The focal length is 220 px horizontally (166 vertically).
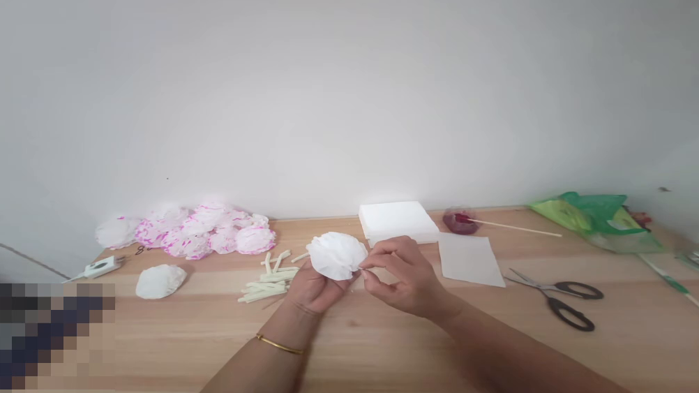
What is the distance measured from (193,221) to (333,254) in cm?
33.3

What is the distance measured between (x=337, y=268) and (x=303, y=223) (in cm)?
23.9

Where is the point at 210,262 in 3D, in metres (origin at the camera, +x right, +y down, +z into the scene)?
(-0.301, 0.190, 0.438)

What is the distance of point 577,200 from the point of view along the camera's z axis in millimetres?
520

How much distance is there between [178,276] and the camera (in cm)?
38.9

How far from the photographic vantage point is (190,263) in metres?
0.437

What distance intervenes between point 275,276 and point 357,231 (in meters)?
0.213

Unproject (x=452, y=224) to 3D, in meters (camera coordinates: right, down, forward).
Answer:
(0.211, 0.078, 0.515)

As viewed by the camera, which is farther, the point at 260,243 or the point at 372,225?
the point at 372,225

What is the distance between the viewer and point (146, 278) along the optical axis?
36.2 cm

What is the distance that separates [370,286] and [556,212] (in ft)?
1.624

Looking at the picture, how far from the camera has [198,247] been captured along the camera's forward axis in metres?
0.434

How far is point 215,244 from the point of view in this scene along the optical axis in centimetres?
44.3

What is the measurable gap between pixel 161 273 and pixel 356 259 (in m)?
0.382

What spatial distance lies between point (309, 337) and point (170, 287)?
0.295 m

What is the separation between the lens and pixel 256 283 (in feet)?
1.288

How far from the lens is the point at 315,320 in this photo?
1.050 feet

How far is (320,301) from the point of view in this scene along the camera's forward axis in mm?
324

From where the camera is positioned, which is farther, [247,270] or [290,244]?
[290,244]

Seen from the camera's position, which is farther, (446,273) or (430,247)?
(430,247)

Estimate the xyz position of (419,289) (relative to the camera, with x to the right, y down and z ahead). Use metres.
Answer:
(0.077, 0.141, 0.276)
